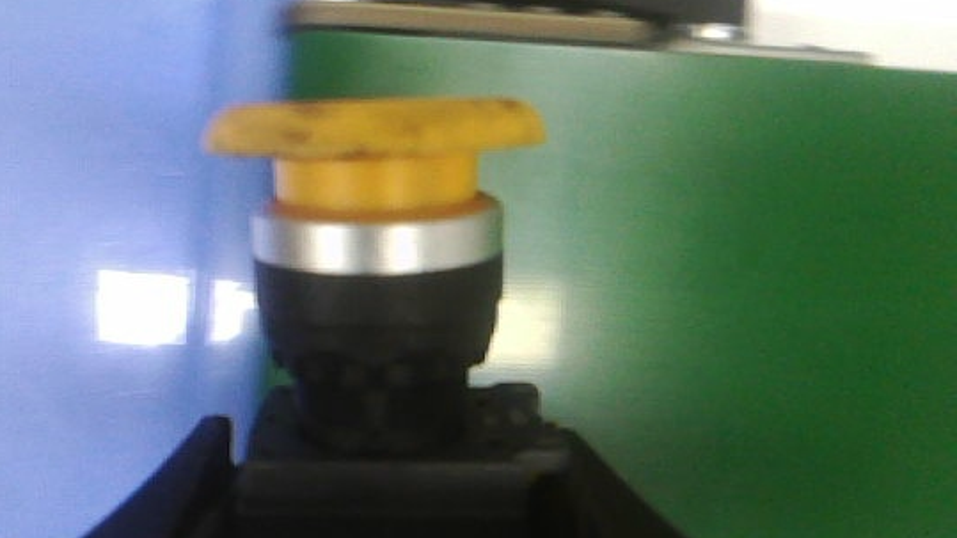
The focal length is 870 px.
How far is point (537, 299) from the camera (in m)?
0.196
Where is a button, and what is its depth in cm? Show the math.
Location: (375, 258)
Edge pixels: (375, 100), (375, 455)
Apparent span = 455 − 100 = 355 px
Real span ≈ 4.1 cm
Distance = focal length × real span / apparent span = 870 × 4.1 / 355 = 10.0 cm
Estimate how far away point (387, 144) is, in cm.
9.3
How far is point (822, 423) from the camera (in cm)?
20.2
